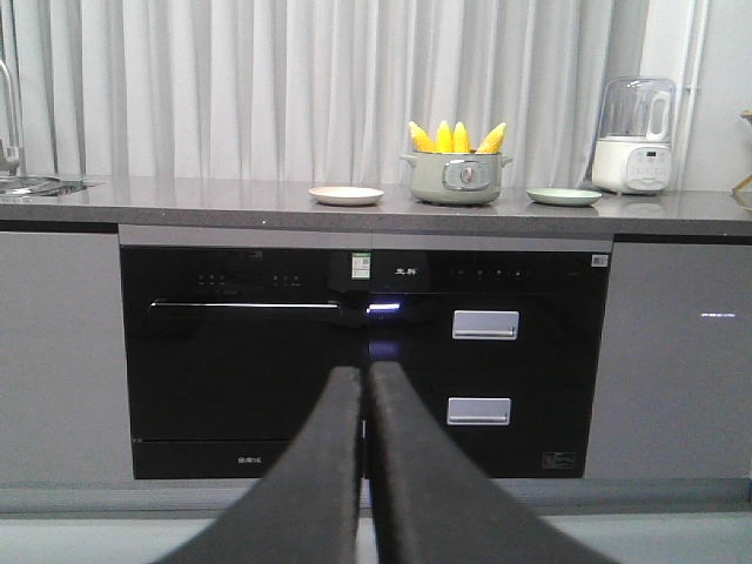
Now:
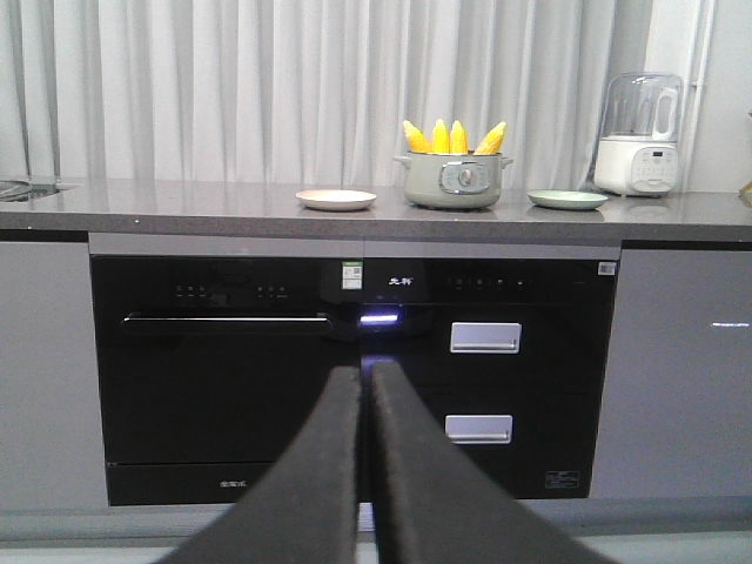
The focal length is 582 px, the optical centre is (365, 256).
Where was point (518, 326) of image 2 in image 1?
[516, 314]
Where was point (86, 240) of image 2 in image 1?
[116, 231]
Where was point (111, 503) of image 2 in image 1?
[136, 477]
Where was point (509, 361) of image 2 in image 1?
[507, 347]
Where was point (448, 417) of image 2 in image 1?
[450, 400]
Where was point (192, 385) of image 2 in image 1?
[212, 367]
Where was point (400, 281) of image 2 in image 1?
[405, 271]
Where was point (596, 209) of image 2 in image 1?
[591, 205]
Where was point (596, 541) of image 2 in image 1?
[590, 520]
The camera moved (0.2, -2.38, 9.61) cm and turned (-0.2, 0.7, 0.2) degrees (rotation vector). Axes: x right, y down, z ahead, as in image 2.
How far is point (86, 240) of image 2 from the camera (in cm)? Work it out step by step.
Match in image 1: (116, 231)
Lens distortion: small
With the camera's turn undone = (116, 231) rotated by (0.2, -0.7, -0.2) degrees = (107, 230)
Shift in x = 107 − 86 = 21 px
Pixels from centre = 107 − 365 = -258 px
Depth = (focal length × move right − pixels from centre × move ahead) ÷ shift = (582 × 0.2 − (-258) × 9.61) ÷ 21 = (116.4 − (-2479.38)) ÷ 21 = 2595.78 ÷ 21 = 123.6 cm
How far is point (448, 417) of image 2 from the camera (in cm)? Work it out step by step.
Match in image 1: (450, 400)
Lens distortion: small
With the camera's turn undone = (450, 400) rotated by (0.2, -0.7, -0.2) degrees = (443, 397)
Shift in y = 397 − 417 = -20 px
Pixels from centre = 397 − 256 = 141 px
Depth = (focal length × move down − pixels from centre × move ahead) ÷ shift = (582 × (-2.38) − 141 × 9.61) ÷ (-20) = (-1385.16 − 1355.01) ÷ (-20) = -2740.17 ÷ (-20) = 137.0 cm
